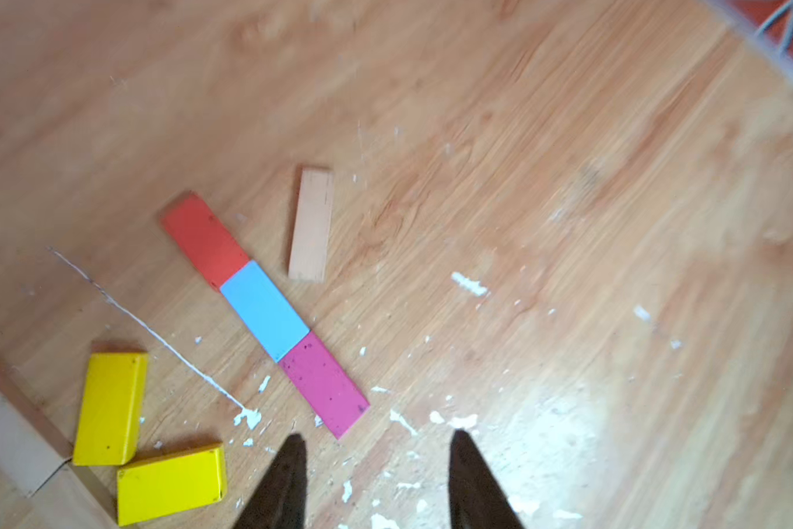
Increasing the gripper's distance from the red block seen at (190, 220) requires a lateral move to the right.
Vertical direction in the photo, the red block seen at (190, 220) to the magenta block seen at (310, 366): down.
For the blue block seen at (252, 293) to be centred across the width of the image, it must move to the right.
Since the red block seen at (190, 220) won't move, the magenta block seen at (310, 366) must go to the left in the image to meet it.
